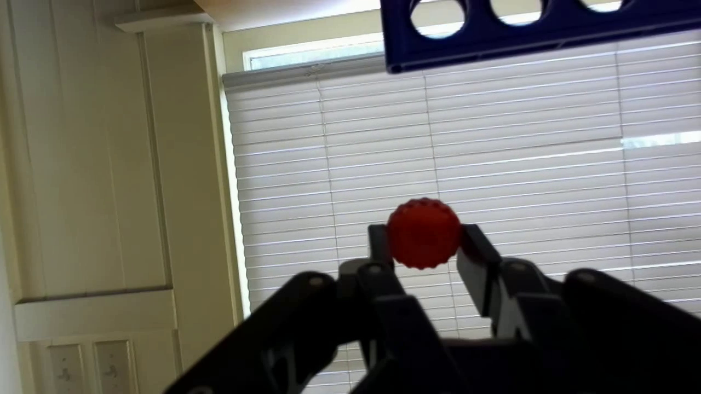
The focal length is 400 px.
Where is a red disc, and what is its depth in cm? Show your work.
Location: (424, 222)
Edge pixels: (388, 238), (459, 228)
Apparent size = √((459 - 388)² + (238 - 228)²) = 72 px
True size ≈ 2.9 cm
Distance = focal length × true size / apparent size = 400 × 2.9 / 72 = 16.1 cm
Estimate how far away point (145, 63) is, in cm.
77.0
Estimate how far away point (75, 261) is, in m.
0.81
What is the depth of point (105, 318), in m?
0.80
